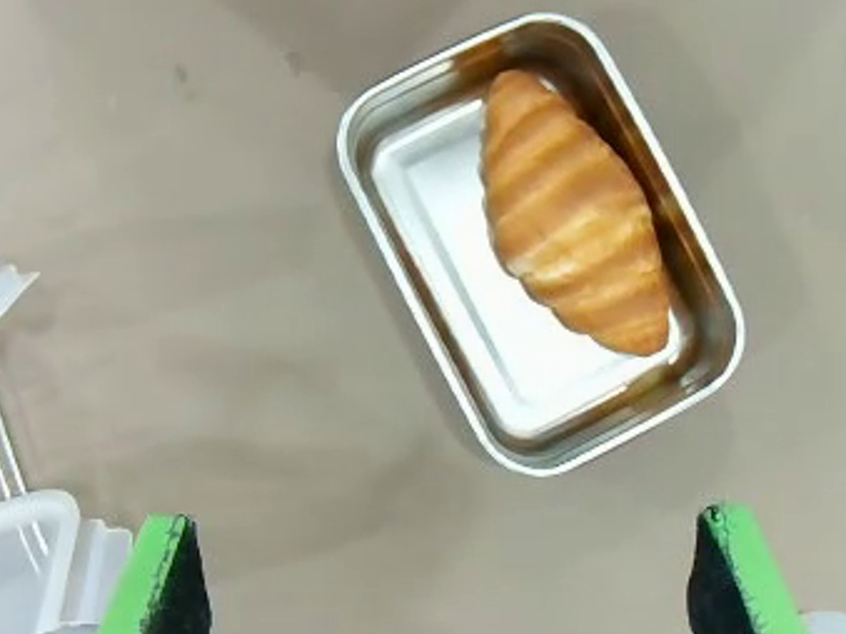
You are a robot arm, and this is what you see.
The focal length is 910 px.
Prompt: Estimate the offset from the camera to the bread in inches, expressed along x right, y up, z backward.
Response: (2.5, 1.2, -15.4)

